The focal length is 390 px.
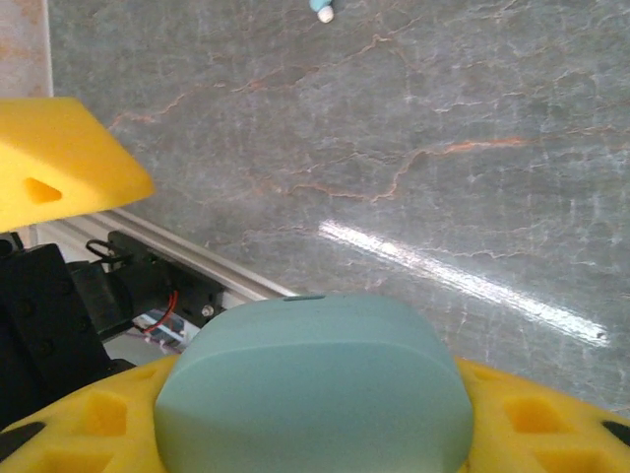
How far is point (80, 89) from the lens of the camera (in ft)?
1.602

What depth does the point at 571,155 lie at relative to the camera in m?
0.256

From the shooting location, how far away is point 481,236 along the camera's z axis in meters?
0.296

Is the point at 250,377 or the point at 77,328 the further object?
the point at 77,328

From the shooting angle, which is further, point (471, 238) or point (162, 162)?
point (162, 162)

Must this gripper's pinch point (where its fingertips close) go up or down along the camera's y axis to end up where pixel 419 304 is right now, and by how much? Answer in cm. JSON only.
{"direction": "down", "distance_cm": 2.6}

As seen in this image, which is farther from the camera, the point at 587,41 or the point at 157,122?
the point at 157,122

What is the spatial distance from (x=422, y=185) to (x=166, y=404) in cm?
27.3

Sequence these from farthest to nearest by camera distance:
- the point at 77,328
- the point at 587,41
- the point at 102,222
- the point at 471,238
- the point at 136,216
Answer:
the point at 102,222 > the point at 136,216 > the point at 471,238 > the point at 587,41 > the point at 77,328

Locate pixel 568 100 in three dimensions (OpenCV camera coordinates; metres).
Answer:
(0.163, -0.087, 0.250)

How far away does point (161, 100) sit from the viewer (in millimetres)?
424

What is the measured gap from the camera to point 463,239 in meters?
0.304

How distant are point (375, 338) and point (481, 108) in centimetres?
26.2

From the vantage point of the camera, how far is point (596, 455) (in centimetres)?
5.5

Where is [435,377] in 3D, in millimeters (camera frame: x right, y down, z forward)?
(19, 23, 62)

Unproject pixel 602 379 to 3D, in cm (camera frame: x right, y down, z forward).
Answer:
(20.8, 10.7, 28.0)

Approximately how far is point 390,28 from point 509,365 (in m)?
0.282

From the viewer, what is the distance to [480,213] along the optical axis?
0.293 meters

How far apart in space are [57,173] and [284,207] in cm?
30.1

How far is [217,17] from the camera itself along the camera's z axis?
1.193 ft

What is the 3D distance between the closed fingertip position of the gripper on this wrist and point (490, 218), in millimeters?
240

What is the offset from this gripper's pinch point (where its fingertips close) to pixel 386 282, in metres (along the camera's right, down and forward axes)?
(0.060, 0.009, 0.252)

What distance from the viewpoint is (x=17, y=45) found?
54.0 centimetres

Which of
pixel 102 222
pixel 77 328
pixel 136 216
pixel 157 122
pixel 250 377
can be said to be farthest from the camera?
pixel 102 222

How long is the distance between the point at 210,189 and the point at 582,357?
1.217 ft

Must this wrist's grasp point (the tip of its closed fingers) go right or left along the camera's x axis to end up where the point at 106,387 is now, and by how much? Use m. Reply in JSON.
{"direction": "left", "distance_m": 0.039}

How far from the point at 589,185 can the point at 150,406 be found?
28.9 cm
